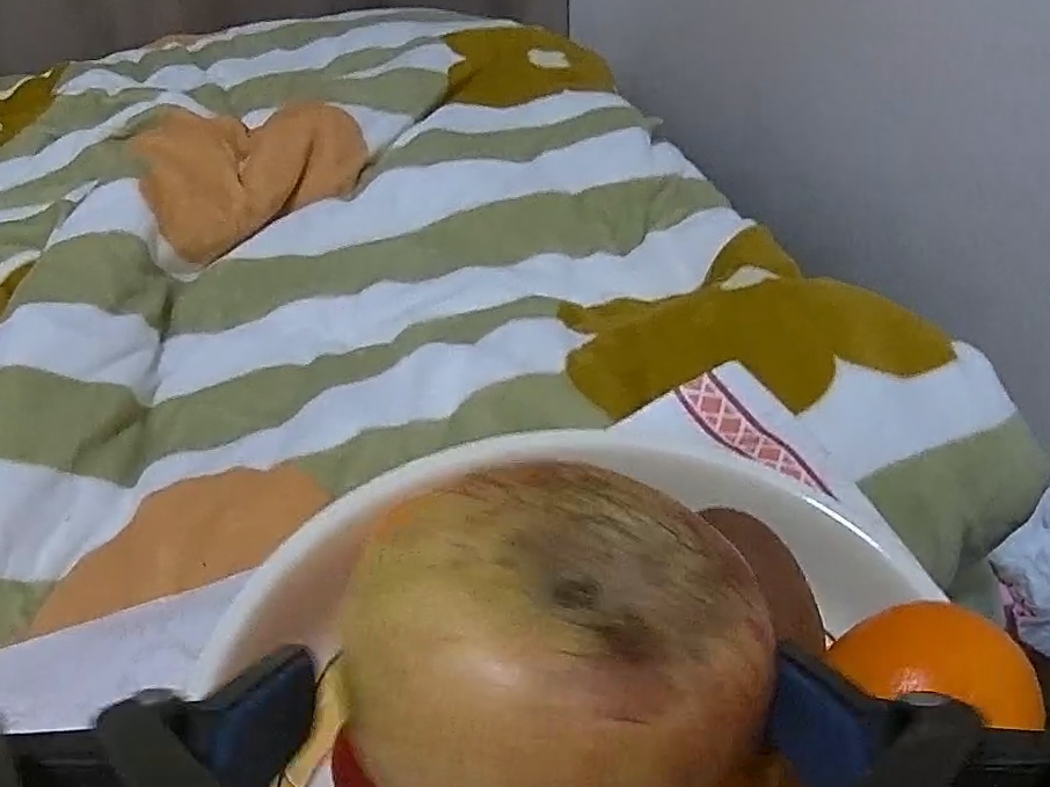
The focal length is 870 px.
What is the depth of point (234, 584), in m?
0.273
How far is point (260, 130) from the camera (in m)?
0.729
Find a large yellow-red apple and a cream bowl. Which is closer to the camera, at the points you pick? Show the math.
Large yellow-red apple: pixel (558, 662), depth ≈ 10.9 cm
Cream bowl: pixel (262, 594), depth ≈ 19.9 cm
Depths: 10.9 < 19.9
Closer to the camera: large yellow-red apple
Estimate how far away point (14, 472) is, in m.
0.437
